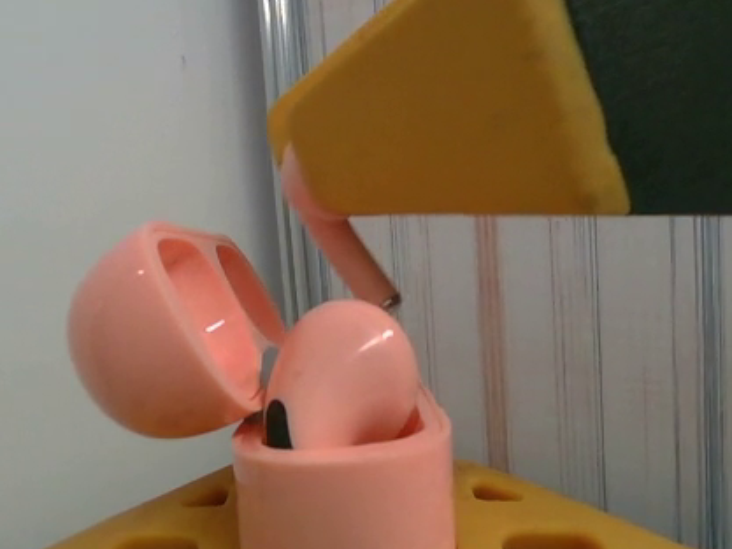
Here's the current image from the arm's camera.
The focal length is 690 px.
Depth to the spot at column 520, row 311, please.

0.781 m

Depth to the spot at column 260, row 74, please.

0.919 m

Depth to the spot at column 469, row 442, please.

0.838 m

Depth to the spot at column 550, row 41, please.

0.071 m

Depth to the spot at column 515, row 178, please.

0.078 m

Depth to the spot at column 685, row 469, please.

0.721 m

